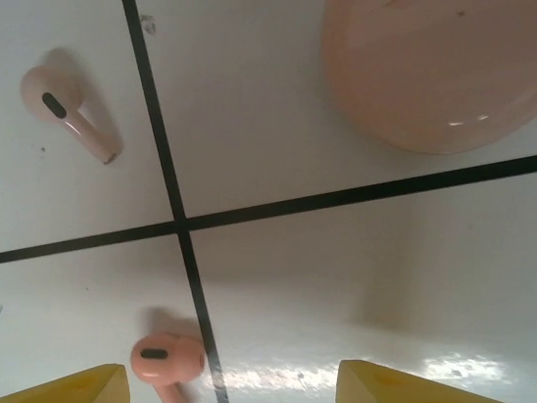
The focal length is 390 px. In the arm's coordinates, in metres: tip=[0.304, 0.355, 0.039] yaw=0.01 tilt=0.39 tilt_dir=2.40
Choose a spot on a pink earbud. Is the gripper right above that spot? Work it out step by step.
Pink earbud: at (166, 360)
Going straight down, the gripper lands at: (255, 337)
Offset right in the picture ≈ -0.024 m
Offset up in the picture ≈ -0.006 m
Picture right, in the arm's axes = (cos(yaw), sin(yaw)) = (cos(0.01), sin(0.01)) = (1.000, 0.010)
Picture up, in the arm's axes = (-sin(yaw), cos(yaw)) = (-0.010, 1.000)
Move = offset right × picture right + offset up × picture up = -0.024 × (1.000, 0.010) + (-0.006) × (-0.010, 1.000) = (-0.024, -0.006) m
Target = tip + move = (0.304, 0.355) + (-0.024, -0.006) = (0.280, 0.349) m
Distance to move = √((-0.024)² + (-0.006)²) = 0.025 m
Lined up (within 0.02 m)? 0.025 ≥ 0.02, so no
